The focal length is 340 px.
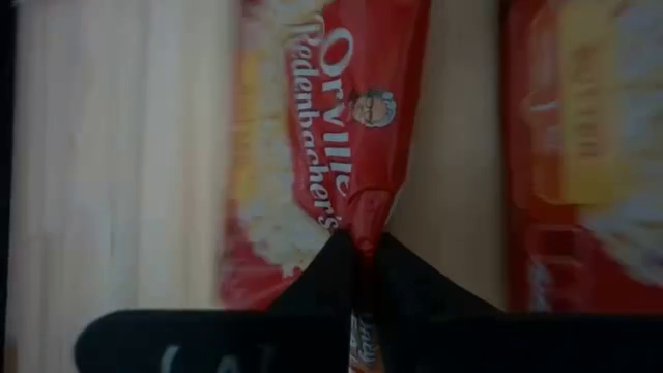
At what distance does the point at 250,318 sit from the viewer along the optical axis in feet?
0.116

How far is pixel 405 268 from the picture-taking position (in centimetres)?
7.6

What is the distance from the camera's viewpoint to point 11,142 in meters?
0.242

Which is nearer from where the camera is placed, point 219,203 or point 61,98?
point 219,203

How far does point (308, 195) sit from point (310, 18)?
61 mm

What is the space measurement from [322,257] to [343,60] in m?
0.061

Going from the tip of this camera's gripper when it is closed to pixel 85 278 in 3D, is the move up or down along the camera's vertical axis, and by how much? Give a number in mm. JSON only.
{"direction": "down", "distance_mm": 37}

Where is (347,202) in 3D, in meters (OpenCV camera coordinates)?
(0.004, 0.004, 0.100)

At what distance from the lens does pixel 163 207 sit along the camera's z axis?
7.31 inches

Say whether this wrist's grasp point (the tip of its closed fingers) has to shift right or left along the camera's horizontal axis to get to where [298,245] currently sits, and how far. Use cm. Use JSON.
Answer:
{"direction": "left", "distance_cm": 2.3}

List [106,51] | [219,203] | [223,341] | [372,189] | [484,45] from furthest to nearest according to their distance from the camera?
[106,51], [219,203], [484,45], [372,189], [223,341]

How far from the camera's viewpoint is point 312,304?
0.199ft

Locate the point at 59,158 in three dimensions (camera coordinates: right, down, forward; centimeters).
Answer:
(-18.5, -2.2, 22.3)

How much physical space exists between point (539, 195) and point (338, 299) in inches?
3.23

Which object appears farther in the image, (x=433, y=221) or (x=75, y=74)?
(x=75, y=74)

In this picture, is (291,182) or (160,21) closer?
(291,182)

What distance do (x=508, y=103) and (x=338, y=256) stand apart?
0.084 meters

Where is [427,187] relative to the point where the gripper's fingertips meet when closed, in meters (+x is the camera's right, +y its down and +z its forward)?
(0.026, -0.020, 0.020)

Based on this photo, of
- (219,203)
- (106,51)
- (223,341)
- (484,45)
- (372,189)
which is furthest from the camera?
(106,51)

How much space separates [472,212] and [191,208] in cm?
13.8

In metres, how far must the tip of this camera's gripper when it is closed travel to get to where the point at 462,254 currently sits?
0.041

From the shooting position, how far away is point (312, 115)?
112 mm

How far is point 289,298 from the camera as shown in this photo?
6.2 centimetres

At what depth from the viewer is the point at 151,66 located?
0.192 metres

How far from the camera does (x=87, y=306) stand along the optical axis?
208 mm

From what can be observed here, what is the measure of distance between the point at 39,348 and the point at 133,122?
0.170m

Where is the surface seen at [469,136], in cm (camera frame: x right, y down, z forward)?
(5.1, -2.0, 12.5)
